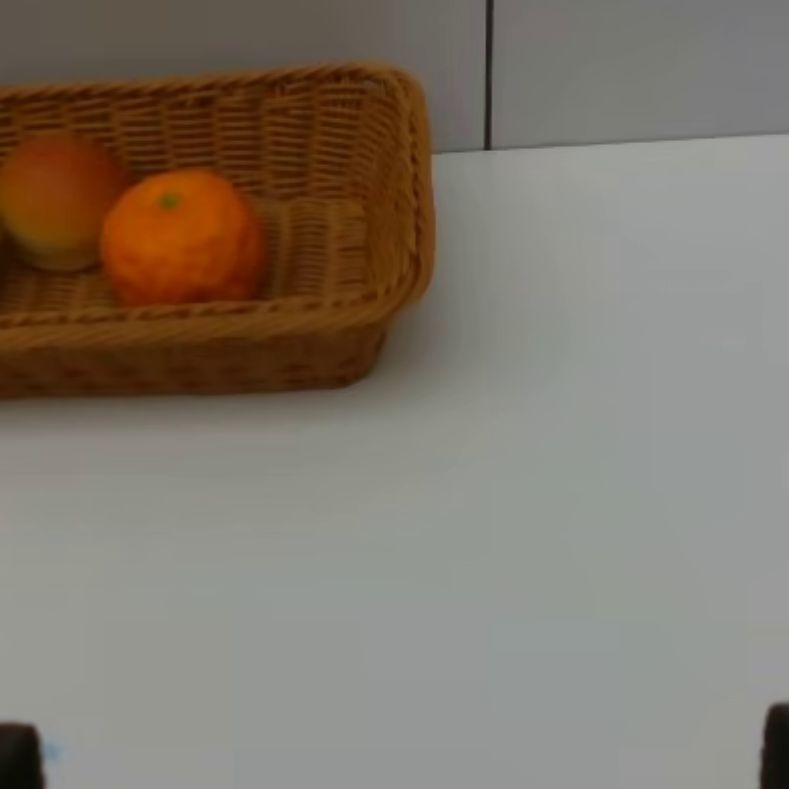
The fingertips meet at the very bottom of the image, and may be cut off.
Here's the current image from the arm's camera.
fingertips to the round orange fruit seen at (185, 239): 44.3 cm
